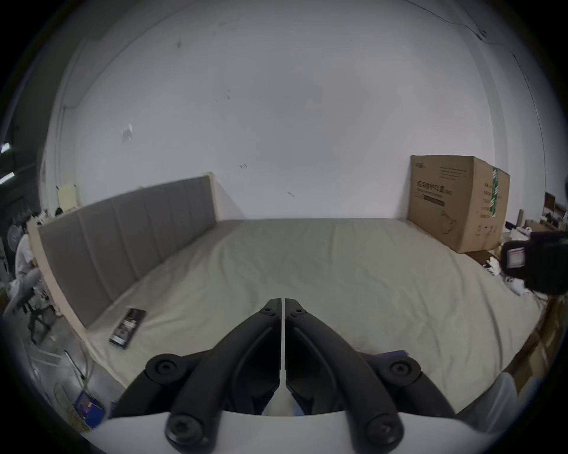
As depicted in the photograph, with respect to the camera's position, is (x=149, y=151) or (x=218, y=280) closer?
(x=218, y=280)

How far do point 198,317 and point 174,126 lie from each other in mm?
1446

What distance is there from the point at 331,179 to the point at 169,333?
117.5cm

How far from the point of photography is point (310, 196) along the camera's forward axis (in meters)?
1.16

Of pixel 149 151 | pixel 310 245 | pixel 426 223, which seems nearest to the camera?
pixel 310 245

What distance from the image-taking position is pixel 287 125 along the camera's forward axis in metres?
1.01

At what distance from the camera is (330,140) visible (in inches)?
39.82

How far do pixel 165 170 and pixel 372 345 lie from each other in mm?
1703

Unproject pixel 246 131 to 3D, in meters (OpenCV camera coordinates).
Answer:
(-0.266, -0.676, 1.045)

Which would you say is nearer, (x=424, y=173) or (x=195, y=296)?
(x=195, y=296)

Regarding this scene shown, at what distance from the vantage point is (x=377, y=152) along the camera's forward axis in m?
0.99

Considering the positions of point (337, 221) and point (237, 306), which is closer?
point (237, 306)

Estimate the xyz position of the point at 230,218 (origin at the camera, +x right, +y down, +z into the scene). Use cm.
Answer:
(-41.9, -7.4, 127.7)

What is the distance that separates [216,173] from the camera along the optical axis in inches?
45.88

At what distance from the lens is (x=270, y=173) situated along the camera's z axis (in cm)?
113.6

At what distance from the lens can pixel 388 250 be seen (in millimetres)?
664

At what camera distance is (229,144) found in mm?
1084

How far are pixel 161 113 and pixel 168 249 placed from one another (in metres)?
1.26

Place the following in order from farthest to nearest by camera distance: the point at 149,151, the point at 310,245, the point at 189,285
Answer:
the point at 149,151
the point at 310,245
the point at 189,285

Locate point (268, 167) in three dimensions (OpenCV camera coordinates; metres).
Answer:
(-0.109, -0.419, 1.123)

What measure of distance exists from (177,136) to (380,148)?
61.73 inches

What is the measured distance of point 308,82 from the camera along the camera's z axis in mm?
867

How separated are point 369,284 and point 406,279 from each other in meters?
0.15
